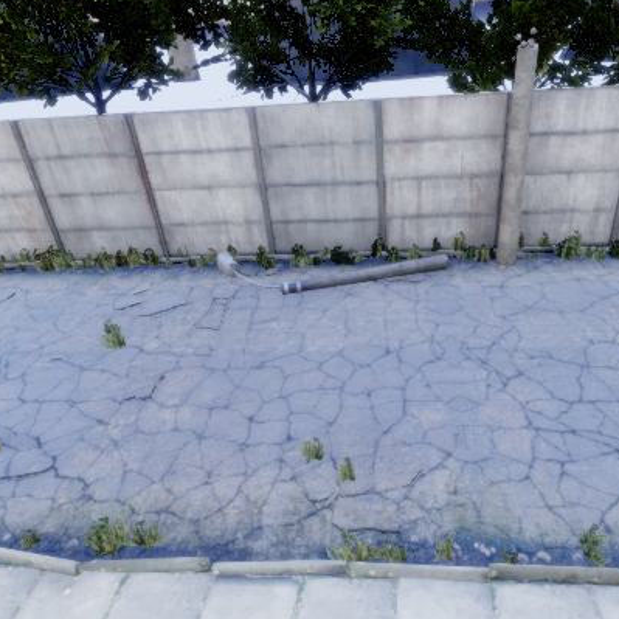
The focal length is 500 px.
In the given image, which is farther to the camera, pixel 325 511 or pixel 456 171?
pixel 456 171

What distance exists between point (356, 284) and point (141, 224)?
20.9ft

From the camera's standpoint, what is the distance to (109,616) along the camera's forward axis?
5225 millimetres

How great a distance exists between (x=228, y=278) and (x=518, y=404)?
7.90m

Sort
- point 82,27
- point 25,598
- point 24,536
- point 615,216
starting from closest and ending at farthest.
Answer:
point 25,598 < point 24,536 < point 615,216 < point 82,27

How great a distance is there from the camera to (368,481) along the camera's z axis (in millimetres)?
6335

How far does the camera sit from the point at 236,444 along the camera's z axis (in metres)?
7.32

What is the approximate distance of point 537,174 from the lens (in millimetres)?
11763

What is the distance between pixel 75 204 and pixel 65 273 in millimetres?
1893

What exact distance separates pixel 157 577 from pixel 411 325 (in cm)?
627

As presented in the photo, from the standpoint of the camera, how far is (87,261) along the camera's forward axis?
47.0ft

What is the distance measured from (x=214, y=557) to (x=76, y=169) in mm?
11413

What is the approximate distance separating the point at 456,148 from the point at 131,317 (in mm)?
8459

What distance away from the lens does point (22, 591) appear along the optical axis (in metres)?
5.64

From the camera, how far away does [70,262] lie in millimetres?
14578

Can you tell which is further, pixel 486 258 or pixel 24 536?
pixel 486 258

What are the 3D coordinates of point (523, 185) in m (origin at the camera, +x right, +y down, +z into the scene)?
(4.89, -2.80, 11.00)

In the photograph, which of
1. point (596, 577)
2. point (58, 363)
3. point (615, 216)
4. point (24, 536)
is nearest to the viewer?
point (596, 577)

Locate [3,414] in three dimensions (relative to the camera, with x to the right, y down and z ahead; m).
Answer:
(-5.00, 1.78, 8.67)

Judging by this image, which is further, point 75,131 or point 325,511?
point 75,131

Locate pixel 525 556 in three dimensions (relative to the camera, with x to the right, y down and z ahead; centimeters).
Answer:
(238, 272, 512)

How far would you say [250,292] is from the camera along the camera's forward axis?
11950mm

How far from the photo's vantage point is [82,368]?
9719mm
